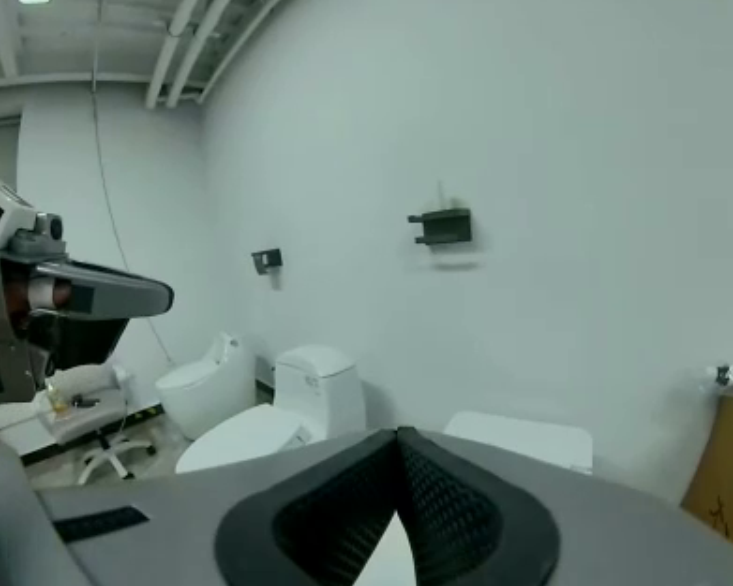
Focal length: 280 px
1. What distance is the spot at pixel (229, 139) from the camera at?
1.77 m.
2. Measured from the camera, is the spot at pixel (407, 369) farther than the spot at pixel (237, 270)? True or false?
False.
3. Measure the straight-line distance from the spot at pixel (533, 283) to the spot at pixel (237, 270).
1.95 m.
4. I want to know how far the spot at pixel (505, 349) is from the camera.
0.80 m.
